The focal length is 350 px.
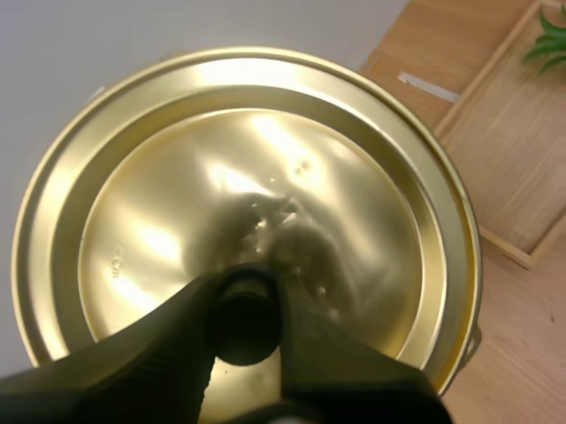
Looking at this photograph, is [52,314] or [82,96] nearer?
[52,314]

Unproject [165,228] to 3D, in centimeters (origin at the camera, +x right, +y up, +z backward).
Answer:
(-4.9, -0.7, -13.7)

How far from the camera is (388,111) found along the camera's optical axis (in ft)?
0.41

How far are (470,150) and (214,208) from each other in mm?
351

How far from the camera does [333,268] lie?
0.457ft

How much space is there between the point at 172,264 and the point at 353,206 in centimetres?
7.6

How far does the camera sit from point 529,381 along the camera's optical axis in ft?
1.06

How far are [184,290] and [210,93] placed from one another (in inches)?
2.75

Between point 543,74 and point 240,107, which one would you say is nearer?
point 240,107

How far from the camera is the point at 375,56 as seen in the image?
478 millimetres

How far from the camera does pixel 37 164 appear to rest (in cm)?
24.7

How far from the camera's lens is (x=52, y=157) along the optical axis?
4.88 inches

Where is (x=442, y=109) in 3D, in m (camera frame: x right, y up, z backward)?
(0.189, 0.126, -0.421)

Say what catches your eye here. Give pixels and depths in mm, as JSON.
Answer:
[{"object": "lid", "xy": [257, 159], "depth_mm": 135}]

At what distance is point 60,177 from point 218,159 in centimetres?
5.8

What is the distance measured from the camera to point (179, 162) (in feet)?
0.44

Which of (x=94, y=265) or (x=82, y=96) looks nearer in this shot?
(x=94, y=265)

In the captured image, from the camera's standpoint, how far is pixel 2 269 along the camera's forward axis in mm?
271
